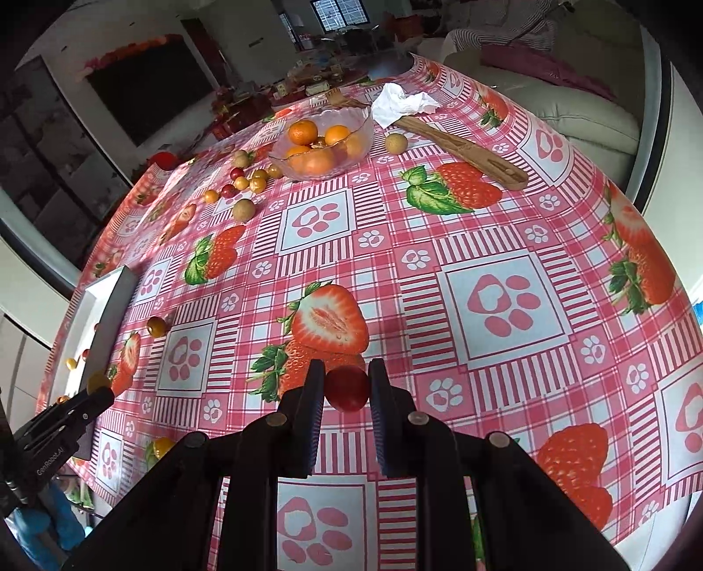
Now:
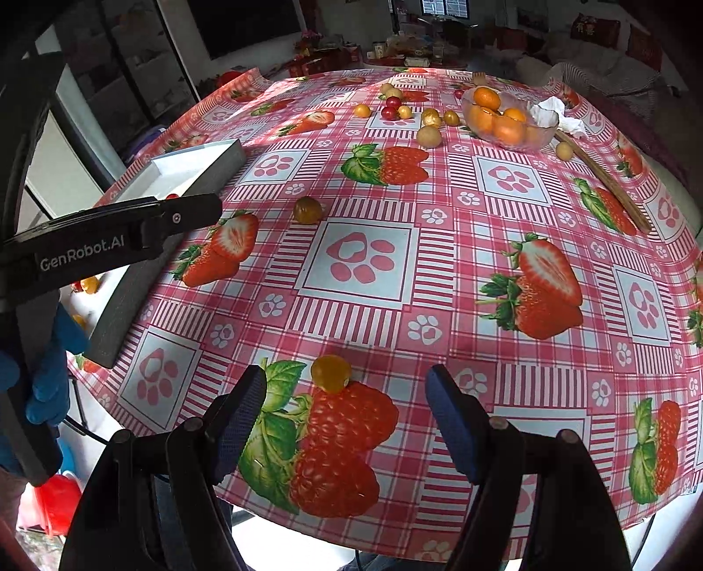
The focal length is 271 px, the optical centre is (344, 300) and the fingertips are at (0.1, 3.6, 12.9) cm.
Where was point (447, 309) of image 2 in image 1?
[226, 392]
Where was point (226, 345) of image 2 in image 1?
[132, 435]
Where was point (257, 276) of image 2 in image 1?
[140, 385]
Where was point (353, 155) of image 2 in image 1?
[194, 254]
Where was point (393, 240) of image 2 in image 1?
[202, 337]
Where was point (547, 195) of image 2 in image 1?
[353, 218]
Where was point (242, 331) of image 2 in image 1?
[137, 425]
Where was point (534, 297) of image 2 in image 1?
[299, 361]
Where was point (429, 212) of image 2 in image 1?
[227, 300]
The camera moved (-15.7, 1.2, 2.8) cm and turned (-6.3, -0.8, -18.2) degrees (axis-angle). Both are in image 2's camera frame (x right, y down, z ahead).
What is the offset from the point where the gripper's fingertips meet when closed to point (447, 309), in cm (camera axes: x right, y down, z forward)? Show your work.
Match in image 1: (226, 392)
Lens distortion: too large to triangulate
Depth by eye ~ 15.2 cm
Right of the camera ~ 6.1 cm
Down from the camera ~ 0.6 cm
Offset = (right, down, depth) - fingertips = (6.1, 0.6, 15.2) - (0.1, 3.6, 12.9) = (6.0, -3.0, 2.3) cm
Between the fingers? no
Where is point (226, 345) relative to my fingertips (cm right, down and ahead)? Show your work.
Match in image 1: (132, 435)
Lens distortion: too large to triangulate
Depth by eye ~ 16.4 cm
Right of the camera ~ -7.8 cm
Down from the camera ~ 3.0 cm
Offset = (right, down, depth) - fingertips = (-7.8, 3.0, 16.4) - (0.1, 3.6, 12.9) = (-7.9, -0.6, 3.5) cm
Between the fingers? no
